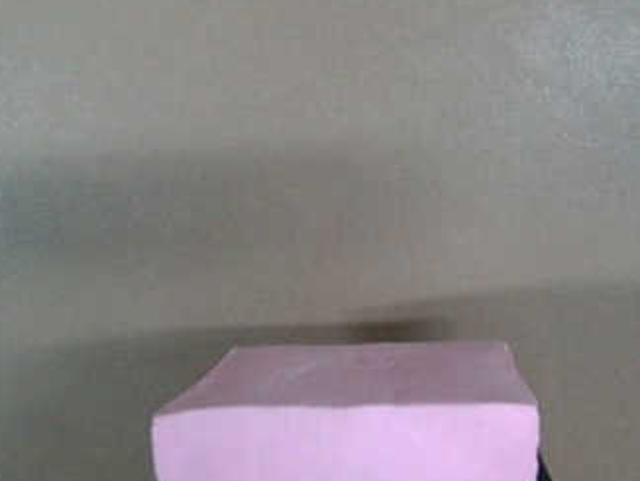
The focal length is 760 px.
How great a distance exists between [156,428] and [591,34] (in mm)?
153

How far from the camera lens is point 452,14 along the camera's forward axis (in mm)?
204

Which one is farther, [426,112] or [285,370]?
[426,112]

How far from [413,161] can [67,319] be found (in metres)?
0.108

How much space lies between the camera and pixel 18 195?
223mm

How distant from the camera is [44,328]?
0.228 metres

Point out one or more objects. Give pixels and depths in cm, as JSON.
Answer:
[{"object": "pink block", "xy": [344, 466], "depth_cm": 12.2}]

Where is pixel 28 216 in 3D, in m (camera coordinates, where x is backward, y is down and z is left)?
(-0.224, -0.007, 0.081)

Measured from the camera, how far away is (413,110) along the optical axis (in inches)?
8.23

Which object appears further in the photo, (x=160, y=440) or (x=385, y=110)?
(x=385, y=110)

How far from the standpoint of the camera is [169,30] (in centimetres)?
21.3

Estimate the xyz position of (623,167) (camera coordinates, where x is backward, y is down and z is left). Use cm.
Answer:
(-20.6, -2.0, -8.6)

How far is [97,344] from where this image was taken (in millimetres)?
227

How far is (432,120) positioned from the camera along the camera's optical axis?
20.9 centimetres

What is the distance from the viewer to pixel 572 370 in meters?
0.215

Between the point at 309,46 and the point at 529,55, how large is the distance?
0.061 m

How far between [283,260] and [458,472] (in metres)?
0.108

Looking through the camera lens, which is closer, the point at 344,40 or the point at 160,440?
the point at 160,440
